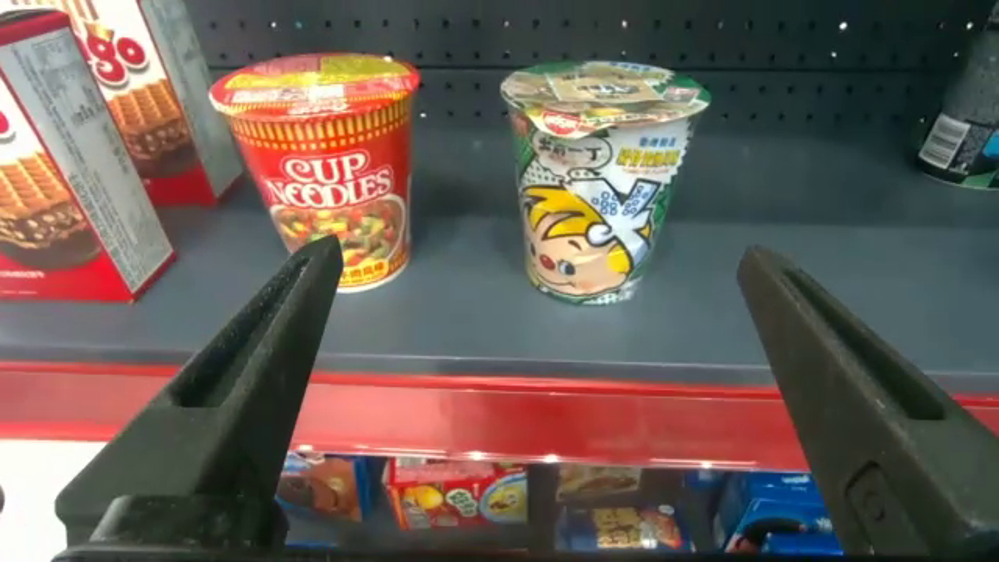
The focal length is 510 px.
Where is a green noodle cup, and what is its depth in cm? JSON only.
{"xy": [601, 178], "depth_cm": 21.5}
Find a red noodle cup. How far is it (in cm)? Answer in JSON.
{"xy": [317, 164], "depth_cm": 22.1}
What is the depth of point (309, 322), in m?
0.11
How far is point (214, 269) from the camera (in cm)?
29.4
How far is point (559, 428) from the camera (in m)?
0.24
